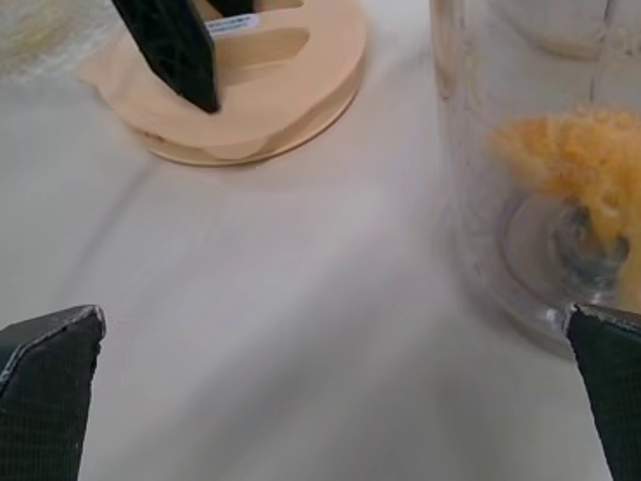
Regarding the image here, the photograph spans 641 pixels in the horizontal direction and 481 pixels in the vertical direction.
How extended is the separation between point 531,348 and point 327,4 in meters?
0.19

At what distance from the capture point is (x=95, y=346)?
0.310 ft

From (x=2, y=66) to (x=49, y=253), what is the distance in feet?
0.47

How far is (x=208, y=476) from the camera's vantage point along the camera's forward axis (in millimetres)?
203

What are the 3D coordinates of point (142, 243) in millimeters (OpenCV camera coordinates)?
(-73, 1, 274)

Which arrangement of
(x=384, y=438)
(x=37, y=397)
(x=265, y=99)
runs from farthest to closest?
(x=265, y=99) → (x=384, y=438) → (x=37, y=397)

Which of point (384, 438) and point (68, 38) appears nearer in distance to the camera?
point (384, 438)

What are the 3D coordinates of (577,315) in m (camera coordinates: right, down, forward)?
(0.038, 0.011, 0.102)

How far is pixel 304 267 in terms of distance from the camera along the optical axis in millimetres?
255

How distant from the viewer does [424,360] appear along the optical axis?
0.22m

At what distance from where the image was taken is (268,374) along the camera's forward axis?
22.5 centimetres

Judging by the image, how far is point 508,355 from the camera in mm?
218

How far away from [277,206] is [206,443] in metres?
0.11

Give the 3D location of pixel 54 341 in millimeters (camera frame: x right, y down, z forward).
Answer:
(-32, 12, 78)

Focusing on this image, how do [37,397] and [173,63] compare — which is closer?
[37,397]

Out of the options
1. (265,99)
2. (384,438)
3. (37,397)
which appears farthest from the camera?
(265,99)

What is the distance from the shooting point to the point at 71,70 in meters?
0.35

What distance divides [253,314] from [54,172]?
132 millimetres

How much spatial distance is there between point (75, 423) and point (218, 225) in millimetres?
194

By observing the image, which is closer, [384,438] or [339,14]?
[384,438]

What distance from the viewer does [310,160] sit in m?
0.29

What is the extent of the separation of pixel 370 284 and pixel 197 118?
108mm

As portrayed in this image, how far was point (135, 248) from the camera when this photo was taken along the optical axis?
0.27m
